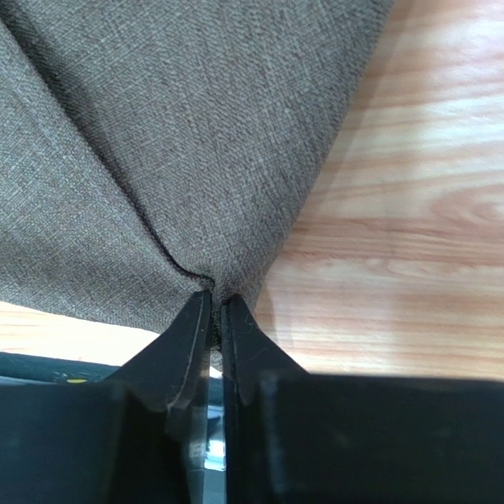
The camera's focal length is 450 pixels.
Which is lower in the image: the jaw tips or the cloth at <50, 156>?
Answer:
The jaw tips
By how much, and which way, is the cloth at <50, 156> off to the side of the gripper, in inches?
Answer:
2.0 inches left
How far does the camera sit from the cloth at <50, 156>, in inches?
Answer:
Approximately 5.6 inches
